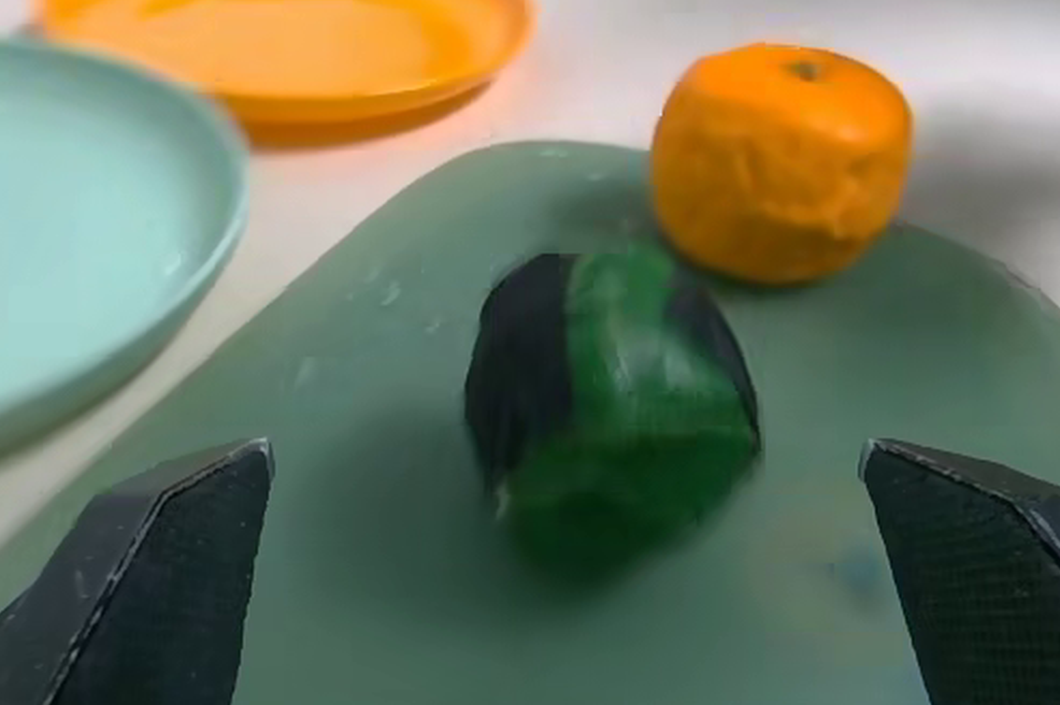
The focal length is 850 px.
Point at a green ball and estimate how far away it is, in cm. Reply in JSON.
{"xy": [613, 405], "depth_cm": 13.7}
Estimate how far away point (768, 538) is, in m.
0.18
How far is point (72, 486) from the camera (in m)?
0.18
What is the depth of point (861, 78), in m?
0.23
